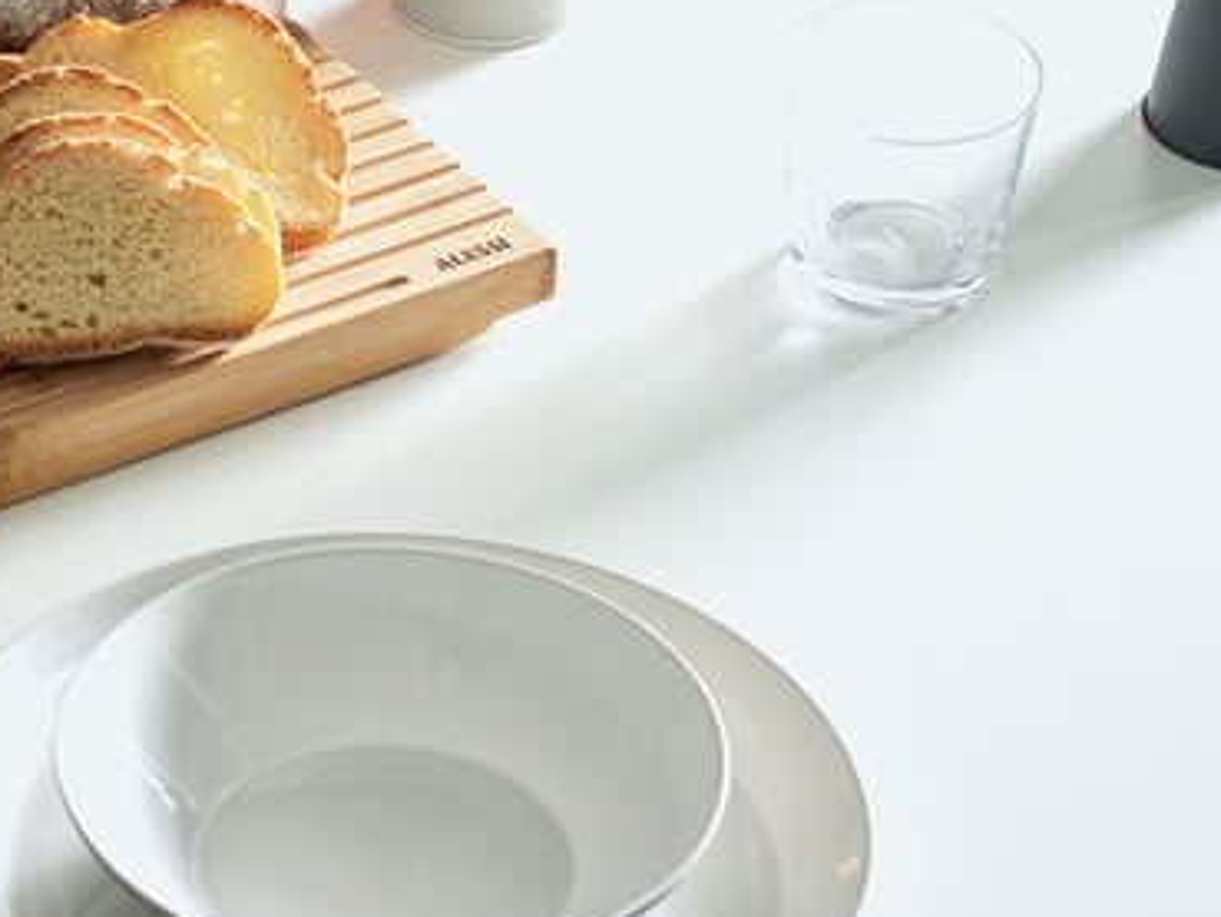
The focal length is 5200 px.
### Using depth, how far is the white bowl at x=392, y=769 from the stacked plate at x=312, y=888? In meters, please. Leave out the unit.
0.05

### Point x=815, y=64 or the stacked plate at x=312, y=888, farther from camera?
point x=815, y=64

### i need the depth for point x=114, y=249
In meters, please. Leave out the unit.
1.63

### what is distance of the white bowl to the camera
In meters, please. Leave out the unit.
1.48

### Between point x=114, y=249 and point x=931, y=617, how far is it? In meters, please. Leave out the unit.
0.27

